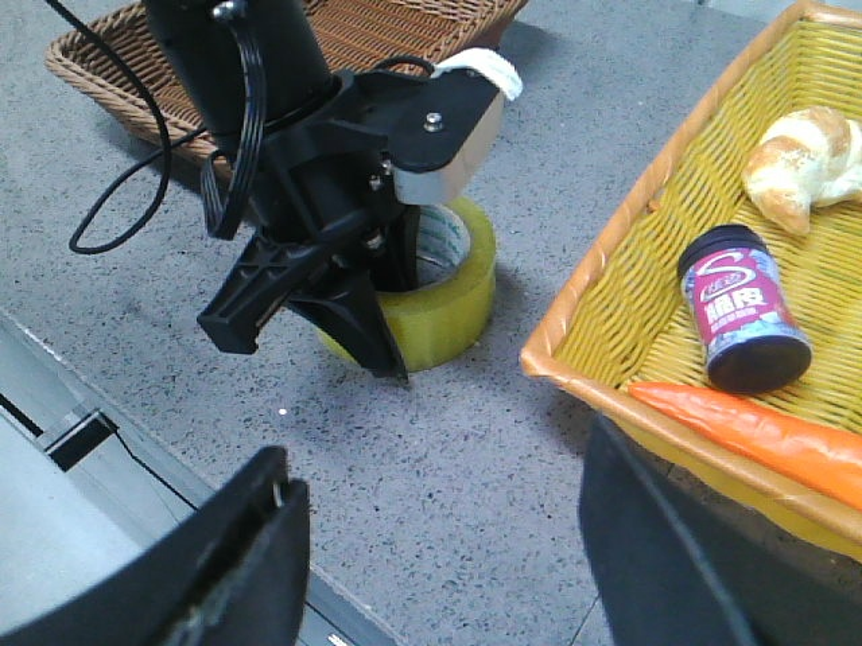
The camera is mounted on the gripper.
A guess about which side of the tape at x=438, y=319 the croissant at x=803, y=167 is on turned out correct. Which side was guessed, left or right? right
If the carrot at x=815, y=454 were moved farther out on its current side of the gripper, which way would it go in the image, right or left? right
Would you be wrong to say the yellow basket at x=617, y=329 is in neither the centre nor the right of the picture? yes
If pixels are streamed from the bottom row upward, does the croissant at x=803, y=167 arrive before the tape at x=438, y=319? no
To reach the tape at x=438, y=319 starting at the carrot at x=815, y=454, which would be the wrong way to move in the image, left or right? right
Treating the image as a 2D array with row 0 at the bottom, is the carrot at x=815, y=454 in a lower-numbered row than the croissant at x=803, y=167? yes
